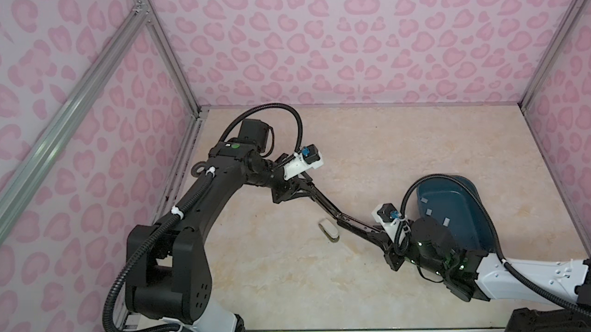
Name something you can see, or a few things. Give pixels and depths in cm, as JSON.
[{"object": "aluminium diagonal frame bar", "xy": [115, 47], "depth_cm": 81.7}]
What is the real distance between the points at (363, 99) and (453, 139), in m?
0.341
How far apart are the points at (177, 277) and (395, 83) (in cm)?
93.0
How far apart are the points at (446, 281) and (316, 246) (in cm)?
37.2
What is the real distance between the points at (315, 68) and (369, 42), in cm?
19.5
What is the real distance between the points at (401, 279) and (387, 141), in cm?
43.9
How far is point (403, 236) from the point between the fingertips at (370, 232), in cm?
10.3
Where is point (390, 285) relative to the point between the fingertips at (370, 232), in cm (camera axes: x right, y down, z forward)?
4.9, 13.4, 1.2
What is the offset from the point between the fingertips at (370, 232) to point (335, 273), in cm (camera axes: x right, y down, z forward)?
-8.5, 11.3, 3.6
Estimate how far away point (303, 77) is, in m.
1.177
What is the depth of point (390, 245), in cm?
74.3
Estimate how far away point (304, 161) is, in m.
0.737
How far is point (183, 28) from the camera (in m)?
1.031
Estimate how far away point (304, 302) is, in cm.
82.4
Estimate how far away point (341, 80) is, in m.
1.187
